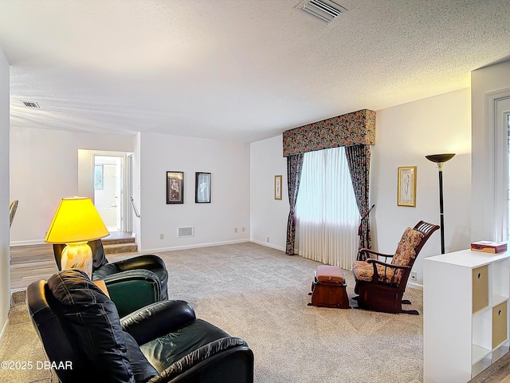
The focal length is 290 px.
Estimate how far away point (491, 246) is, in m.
2.469
